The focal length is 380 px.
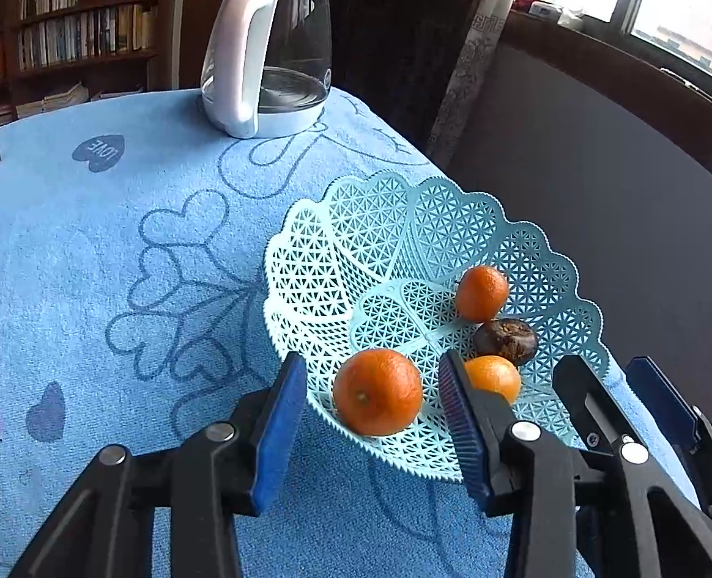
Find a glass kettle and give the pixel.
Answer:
(265, 51)

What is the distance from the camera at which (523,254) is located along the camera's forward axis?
0.27 m

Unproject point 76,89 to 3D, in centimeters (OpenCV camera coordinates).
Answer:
(-131.2, -88.2, 118.8)

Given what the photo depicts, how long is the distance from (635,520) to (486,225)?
0.26 metres

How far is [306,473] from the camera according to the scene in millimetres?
172

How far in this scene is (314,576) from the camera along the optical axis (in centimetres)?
13.7

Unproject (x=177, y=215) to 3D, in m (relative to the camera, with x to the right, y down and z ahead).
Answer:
(-0.140, -0.055, 0.266)

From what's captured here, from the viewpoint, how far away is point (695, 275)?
18.45 inches

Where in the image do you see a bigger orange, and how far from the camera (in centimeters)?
[376, 391], 13.5 centimeters

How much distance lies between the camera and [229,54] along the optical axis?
25.5 centimetres

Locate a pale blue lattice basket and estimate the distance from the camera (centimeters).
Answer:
[376,228], 26.9 centimeters

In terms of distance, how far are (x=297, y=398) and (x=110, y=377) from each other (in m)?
0.14

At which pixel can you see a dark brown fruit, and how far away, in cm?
(504,341), 21.3 cm

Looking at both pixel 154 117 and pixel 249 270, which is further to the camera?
pixel 154 117

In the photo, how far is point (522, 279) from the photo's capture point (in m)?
0.27

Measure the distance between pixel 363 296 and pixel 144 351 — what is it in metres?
0.15

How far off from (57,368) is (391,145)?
1.278 feet

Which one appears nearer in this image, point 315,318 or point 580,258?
point 315,318

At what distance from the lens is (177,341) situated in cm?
20.3

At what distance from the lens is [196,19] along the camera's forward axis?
4.202 feet

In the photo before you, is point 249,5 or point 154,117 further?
point 154,117
